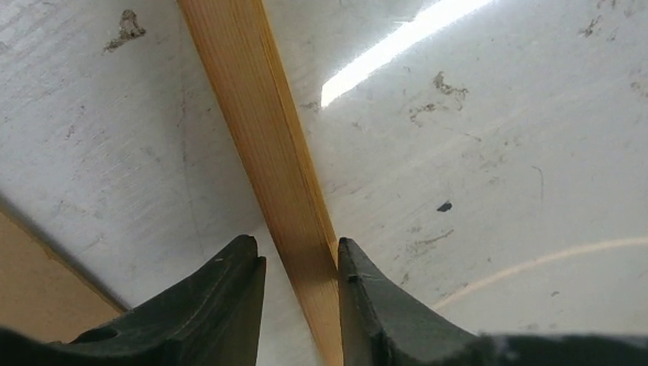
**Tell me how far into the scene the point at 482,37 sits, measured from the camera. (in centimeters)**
15.1 centimeters

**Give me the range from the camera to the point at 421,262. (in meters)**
0.188 meters

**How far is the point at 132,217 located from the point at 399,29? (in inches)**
3.8 inches

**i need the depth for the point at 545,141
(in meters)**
0.179 meters

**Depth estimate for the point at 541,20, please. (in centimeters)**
15.5 centimeters

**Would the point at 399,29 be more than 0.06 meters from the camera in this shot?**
yes

